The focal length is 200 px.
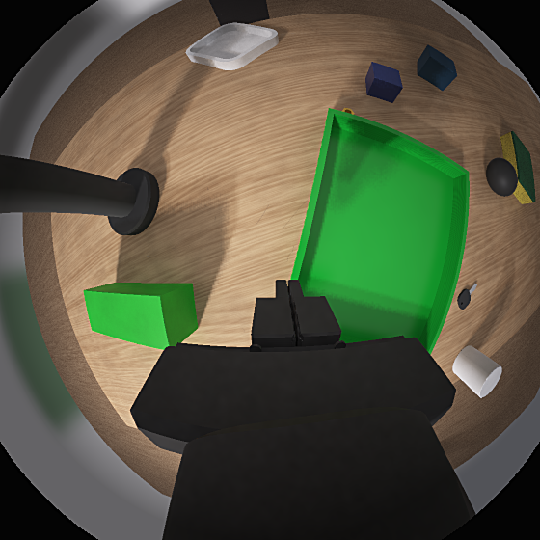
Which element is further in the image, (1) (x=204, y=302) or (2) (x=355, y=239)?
(1) (x=204, y=302)

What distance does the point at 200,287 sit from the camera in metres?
0.216

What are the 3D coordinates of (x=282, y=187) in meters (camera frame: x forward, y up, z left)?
(0.191, 0.084, -0.012)

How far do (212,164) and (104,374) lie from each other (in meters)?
0.448

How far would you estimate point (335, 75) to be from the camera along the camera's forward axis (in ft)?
0.528

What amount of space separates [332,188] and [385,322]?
155 mm

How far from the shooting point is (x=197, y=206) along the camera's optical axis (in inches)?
8.06

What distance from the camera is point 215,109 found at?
0.613 feet

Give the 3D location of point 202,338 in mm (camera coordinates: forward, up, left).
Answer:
(224, -84, 83)

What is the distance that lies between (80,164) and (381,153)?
0.509m

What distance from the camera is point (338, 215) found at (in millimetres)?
184

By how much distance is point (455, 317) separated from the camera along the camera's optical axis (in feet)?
0.587

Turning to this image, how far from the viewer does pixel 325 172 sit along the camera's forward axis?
180 millimetres

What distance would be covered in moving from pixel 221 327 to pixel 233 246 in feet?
0.307

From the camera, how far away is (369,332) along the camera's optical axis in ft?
0.637

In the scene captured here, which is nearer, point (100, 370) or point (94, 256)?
point (94, 256)

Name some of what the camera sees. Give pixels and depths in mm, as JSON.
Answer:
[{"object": "cube", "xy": [383, 83], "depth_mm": 128}, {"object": "block", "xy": [143, 312], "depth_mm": 160}, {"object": "tray", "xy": [383, 231], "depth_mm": 180}, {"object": "key", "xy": [465, 297], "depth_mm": 171}, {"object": "cylinder", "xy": [467, 366], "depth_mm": 154}]

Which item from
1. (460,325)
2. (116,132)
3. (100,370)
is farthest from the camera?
(100,370)
